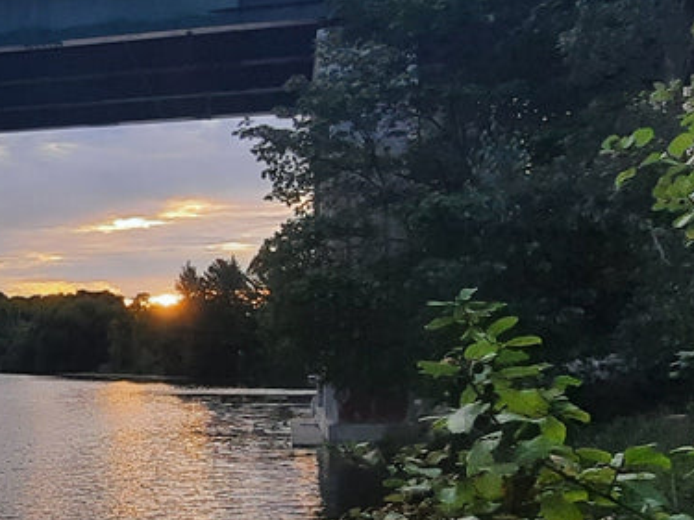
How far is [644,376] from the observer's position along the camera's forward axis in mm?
30914

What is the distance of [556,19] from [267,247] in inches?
324

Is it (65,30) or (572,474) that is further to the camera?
(65,30)

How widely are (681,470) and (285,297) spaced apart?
29800 mm

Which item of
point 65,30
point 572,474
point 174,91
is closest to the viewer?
point 572,474

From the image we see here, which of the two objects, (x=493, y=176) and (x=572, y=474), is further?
(x=493, y=176)

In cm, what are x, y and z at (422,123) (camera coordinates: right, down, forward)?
(154, -319, 3422)

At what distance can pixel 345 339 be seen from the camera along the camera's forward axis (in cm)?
3461

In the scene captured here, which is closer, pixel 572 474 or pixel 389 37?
pixel 572 474

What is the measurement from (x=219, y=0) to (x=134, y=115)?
16799 mm

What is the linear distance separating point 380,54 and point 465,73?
2027 mm

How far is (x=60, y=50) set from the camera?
41207 millimetres

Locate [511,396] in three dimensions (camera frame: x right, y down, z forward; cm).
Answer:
(43, 39, 415)

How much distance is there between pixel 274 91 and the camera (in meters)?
51.5

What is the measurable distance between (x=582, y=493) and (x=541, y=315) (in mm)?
26936

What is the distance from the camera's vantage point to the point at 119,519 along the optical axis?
26605 mm

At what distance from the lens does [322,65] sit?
34.8 meters

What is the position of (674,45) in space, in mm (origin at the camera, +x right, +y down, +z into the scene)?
(6177, -4284, 30940)

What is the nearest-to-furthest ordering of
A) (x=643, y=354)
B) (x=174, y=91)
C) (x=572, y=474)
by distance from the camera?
(x=572, y=474) < (x=643, y=354) < (x=174, y=91)

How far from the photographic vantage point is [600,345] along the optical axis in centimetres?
3179

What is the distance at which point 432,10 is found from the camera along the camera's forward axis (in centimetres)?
3358

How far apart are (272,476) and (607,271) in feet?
33.5

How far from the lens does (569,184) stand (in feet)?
102
